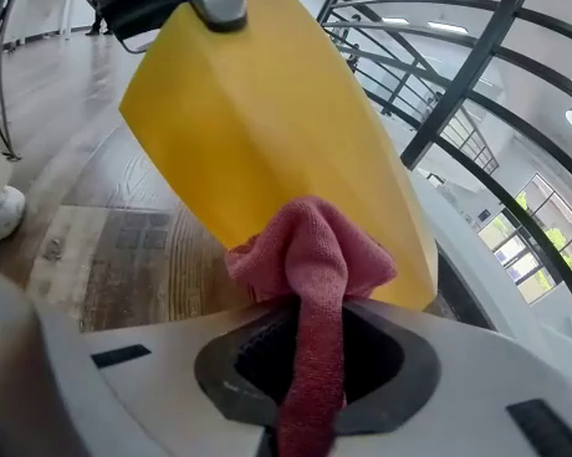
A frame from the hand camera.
Given 2 inches, is point (327, 335) nearer the camera than that?
No.
Is point (296, 236) nearer to the point the photo was taken from than point (438, 142)?
Yes.
How far does the cloth at (310, 255) lie from the point of view of this shot? No need to be exact.
3 inches.
Tell me the distance between the camera and point (453, 241). No need to be exact.
13 inches.
Can you tell me whether point (363, 253) or point (194, 277) is closer to the camera?
Point (363, 253).
